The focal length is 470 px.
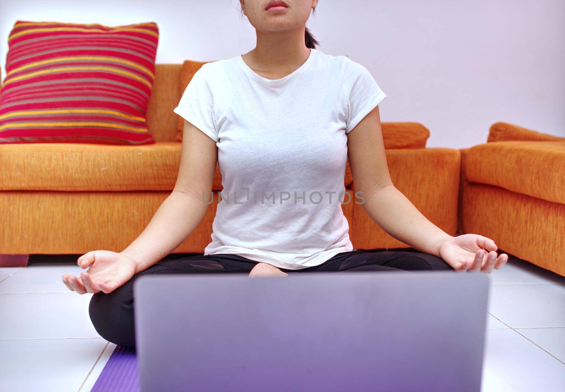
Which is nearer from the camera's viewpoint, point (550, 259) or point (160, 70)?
point (550, 259)

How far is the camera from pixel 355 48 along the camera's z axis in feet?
8.80

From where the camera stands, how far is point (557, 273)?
155 cm

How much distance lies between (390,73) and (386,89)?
0.09 meters

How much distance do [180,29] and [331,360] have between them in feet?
7.97

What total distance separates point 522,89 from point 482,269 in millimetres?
2498

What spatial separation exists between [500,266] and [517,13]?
2581mm

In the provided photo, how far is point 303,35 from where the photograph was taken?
107cm

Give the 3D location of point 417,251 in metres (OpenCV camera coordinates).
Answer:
(0.30, 0.12, 1.06)

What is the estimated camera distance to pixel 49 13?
8.24 feet

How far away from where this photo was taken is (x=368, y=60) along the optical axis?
270 centimetres

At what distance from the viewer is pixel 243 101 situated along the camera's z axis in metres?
1.04

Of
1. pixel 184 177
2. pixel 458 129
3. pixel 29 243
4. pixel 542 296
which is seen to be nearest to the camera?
pixel 184 177

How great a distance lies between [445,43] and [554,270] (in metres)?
1.65

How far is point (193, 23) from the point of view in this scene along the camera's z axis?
2.57 meters

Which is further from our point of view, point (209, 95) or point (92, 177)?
point (92, 177)

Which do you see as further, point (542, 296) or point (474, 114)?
point (474, 114)

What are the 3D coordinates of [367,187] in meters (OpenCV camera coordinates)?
(0.19, -0.02, 1.05)

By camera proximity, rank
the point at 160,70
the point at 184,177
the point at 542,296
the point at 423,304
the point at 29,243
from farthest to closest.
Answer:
the point at 160,70 → the point at 29,243 → the point at 542,296 → the point at 184,177 → the point at 423,304

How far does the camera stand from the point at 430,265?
84cm

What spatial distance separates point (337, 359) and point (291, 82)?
2.34 feet

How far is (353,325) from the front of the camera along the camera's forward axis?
463mm

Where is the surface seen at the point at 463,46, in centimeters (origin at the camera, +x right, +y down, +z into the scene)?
(104, -87, 274)
